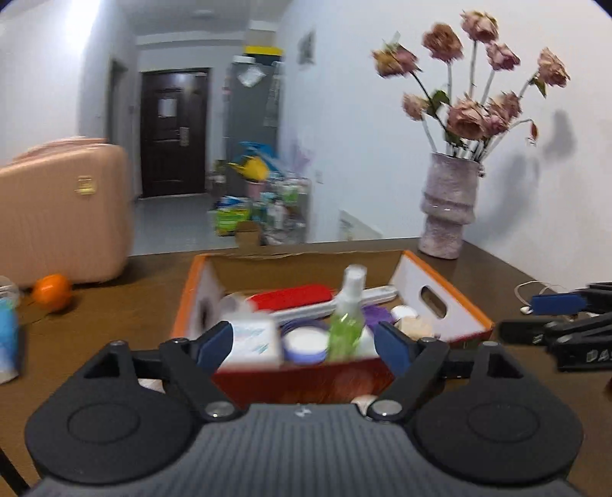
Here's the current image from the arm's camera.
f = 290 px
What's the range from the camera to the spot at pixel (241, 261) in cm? around 41.7 cm
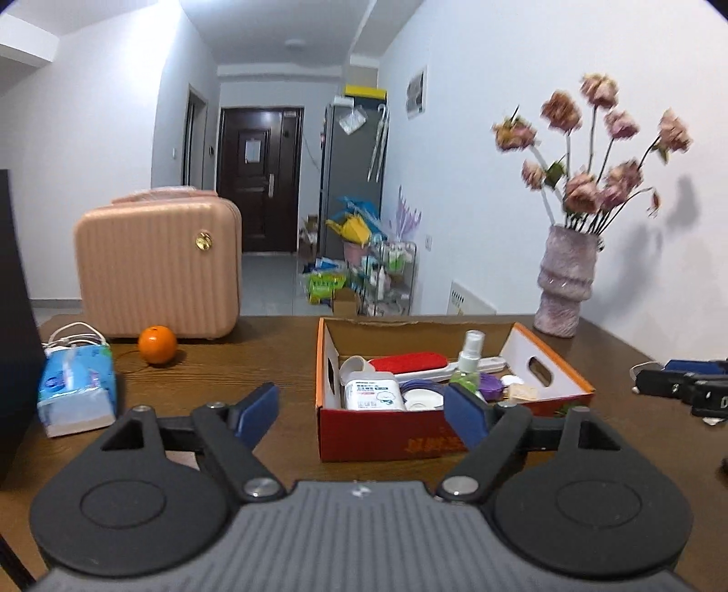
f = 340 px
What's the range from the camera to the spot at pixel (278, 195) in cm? around 460.0 cm
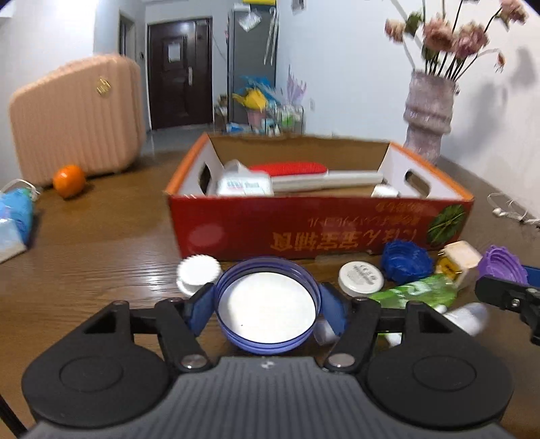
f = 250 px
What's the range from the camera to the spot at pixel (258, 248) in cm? around 23.2 cm
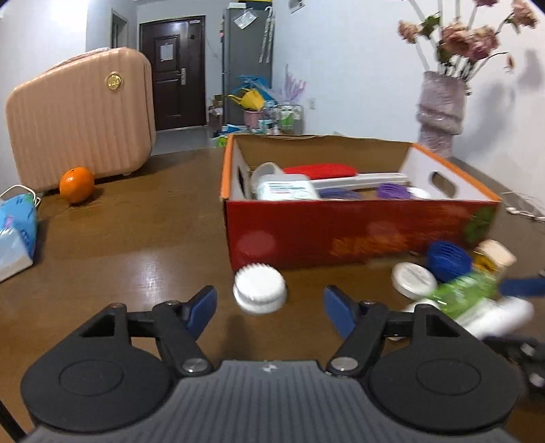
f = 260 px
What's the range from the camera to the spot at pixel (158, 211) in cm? around 31.2 cm
